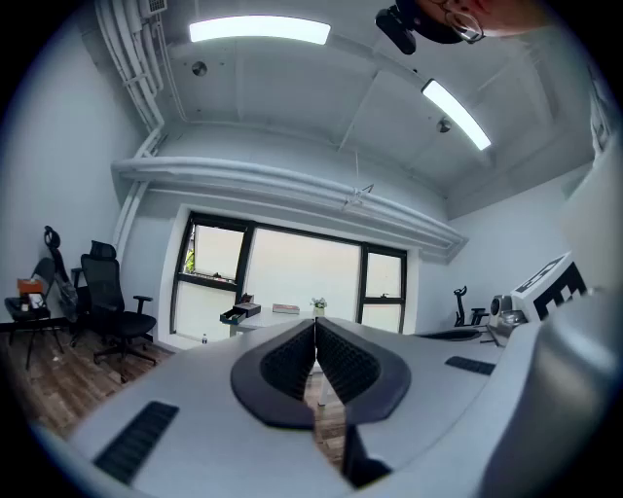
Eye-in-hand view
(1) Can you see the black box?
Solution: yes
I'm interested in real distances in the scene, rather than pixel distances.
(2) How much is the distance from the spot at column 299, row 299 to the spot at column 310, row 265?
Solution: It comes to 0.49 meters.
